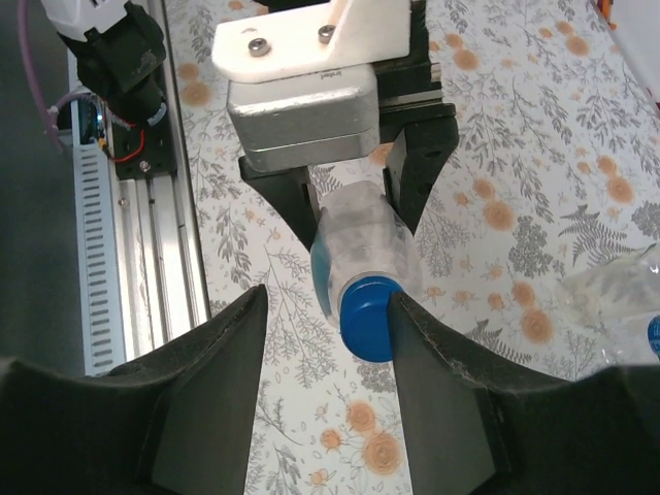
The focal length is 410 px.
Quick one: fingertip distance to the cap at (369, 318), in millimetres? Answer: roughly 26 millimetres
